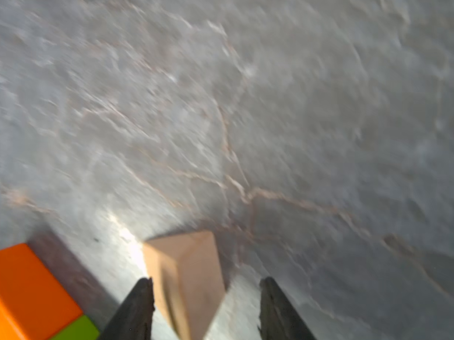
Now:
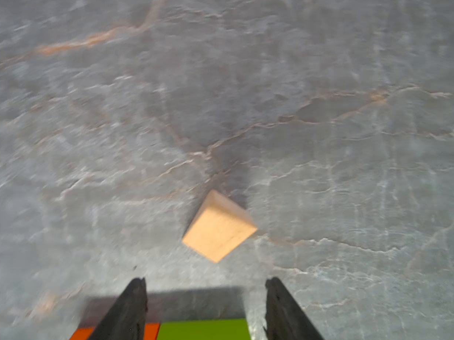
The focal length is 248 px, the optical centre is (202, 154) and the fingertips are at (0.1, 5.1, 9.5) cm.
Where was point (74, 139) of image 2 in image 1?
[125, 64]
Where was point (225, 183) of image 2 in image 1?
[244, 248]
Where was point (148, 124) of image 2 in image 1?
[205, 104]
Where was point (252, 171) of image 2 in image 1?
[289, 267]
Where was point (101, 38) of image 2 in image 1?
out of view
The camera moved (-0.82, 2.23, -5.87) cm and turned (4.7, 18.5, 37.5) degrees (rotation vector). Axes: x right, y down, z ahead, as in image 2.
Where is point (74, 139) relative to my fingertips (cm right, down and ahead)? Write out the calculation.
Match in image 1: (125, 64)
Lens distortion: small
Corrected for the turn = (125, 64) rotated by (-4.7, -18.5, -37.5) degrees = (-12, 175)
Disparity in x = -12 - 74 = -86 px
Pixels from centre = -12 - 202 = -214 px
Depth = (focal length × move right - pixels from centre × move ahead) / disparity = (248 × (-0.82) - (-214) × (-5.87)) / (-86) = (-203.36 - 1256.18) / (-86) = -1459.54 / (-86) = 17.0 cm
Right of the camera = (x - centre x) × depth / focal length = (74 - 202) × 17.0 / 248 = -8.8 cm
Down from the camera = (y - centre y) × depth / focal length = (139 - 154) × 17.0 / 248 = -1.0 cm
From the fingertips = (right, down, depth) - fingertips = (-8.8, -1.0, 17.0) - (0.1, 5.1, 9.5) = (-8.9, -6.1, 7.5) cm
If I closed now, would that point be between the fingertips? no
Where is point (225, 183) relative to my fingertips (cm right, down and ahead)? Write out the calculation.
Match in image 1: (244, 248)
Lens distortion: small
Corrected for the turn = (244, 248) rotated by (-4.7, -18.5, -37.5) degrees = (224, 246)
Disparity in y = 246 - 183 = 63 px
Pixels from centre = 246 - 154 = 92 px
Depth = (focal length × move down - pixels from centre × move ahead) / disparity = (248 × 2.23 - 92 × (-5.87)) / 63 = (553.04 - (-540.04)) / 63 = 1093.08 / 63 = 17.4 cm
Right of the camera = (x - centre x) × depth / focal length = (225 - 202) × 17.4 / 248 = 1.6 cm
Down from the camera = (y - centre y) × depth / focal length = (183 - 154) × 17.4 / 248 = 2.0 cm
From the fingertips = (right, down, depth) - fingertips = (1.6, 2.0, 17.4) - (0.1, 5.1, 9.5) = (1.5, -3.1, 7.9) cm
If I closed now, would that point be between the fingertips? no
